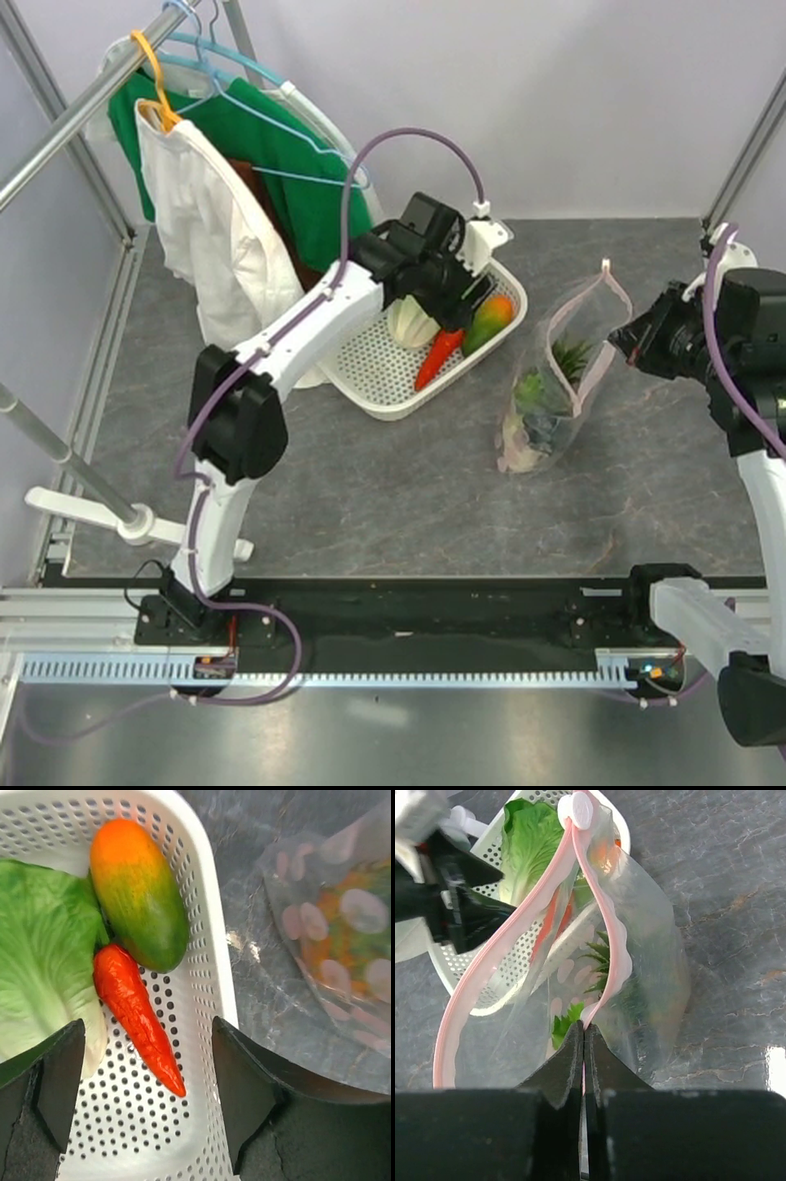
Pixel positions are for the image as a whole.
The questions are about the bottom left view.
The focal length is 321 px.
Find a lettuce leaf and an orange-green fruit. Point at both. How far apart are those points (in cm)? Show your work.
Lettuce leaf: pixel (8, 969), depth ≈ 20.4 cm
Orange-green fruit: pixel (137, 892), depth ≈ 22.2 cm
Gap in the image plane ≈ 9.8 cm
Depth gap = 22.2 - 20.4 = 1.8 cm
Total distance = sqrt(gap in the image plane^2 + depth gap^2) = sqrt(9.8^2 + 1.8^2) = 10.0 cm
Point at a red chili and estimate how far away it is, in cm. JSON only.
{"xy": [134, 1014], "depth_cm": 26.3}
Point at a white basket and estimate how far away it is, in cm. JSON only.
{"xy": [122, 1116], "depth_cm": 30.7}
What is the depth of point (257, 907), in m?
0.29
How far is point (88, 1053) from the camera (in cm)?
23.3
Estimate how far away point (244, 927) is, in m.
0.29
